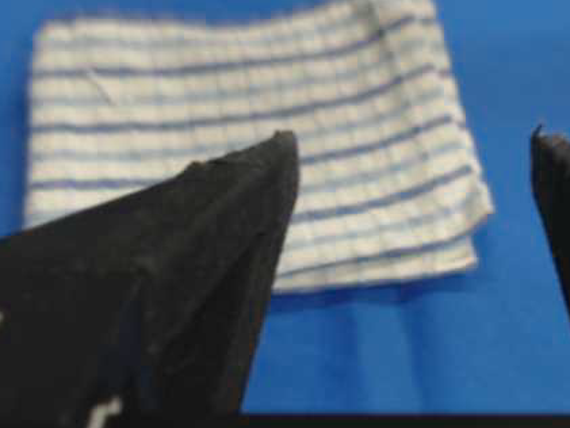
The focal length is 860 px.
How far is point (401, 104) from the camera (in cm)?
38.5
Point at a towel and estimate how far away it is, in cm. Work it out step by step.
Position in the image: (137, 96)
Opposite edges: (27, 177), (463, 117)
Apparent size = sqrt((463 - 27)^2 + (177 - 117)^2) = 440 px
True size ≈ 18.4 cm
Depth = focal length * true size / apparent size = 860 * 18.4 / 440 = 36.0 cm
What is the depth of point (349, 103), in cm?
38.9
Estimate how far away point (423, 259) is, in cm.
34.8
